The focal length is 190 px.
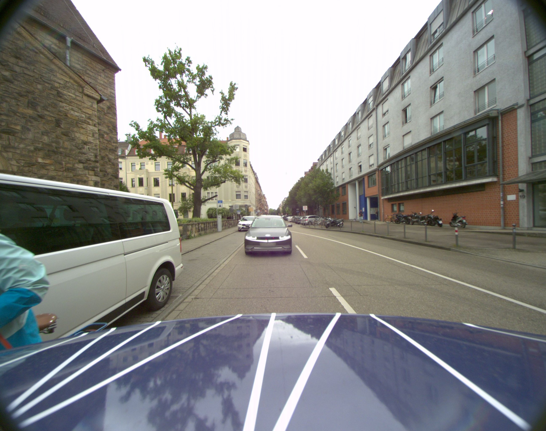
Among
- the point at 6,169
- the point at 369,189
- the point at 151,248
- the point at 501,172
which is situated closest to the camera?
the point at 151,248

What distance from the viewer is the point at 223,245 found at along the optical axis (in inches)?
439

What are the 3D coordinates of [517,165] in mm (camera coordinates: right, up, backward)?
(14062, 3012, -11100)

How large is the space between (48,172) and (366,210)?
107ft

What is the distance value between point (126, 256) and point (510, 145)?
1889 centimetres

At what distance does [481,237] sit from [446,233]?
2132 millimetres

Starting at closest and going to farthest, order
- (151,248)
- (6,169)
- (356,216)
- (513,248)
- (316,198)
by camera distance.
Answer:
(151,248), (6,169), (513,248), (356,216), (316,198)

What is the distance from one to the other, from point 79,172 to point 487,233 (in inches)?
808

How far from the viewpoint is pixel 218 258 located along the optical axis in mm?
7818

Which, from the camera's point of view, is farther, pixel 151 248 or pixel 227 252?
pixel 227 252

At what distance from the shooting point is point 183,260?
784cm

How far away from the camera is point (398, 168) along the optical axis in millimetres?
20090

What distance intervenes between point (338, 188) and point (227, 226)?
89.3 feet

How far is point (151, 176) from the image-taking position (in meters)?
42.9

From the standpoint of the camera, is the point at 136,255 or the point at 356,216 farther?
the point at 356,216

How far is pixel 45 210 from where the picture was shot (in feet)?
5.47

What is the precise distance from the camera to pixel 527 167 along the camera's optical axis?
10716 mm

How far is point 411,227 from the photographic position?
17.3 meters

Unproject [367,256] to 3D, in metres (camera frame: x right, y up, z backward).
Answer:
(3.81, -1.56, -7.79)

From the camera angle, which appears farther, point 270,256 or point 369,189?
point 369,189

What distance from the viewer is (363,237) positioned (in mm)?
14143

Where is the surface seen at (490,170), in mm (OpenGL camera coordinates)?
(13645, 2960, -12088)

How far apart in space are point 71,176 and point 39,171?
0.82 metres
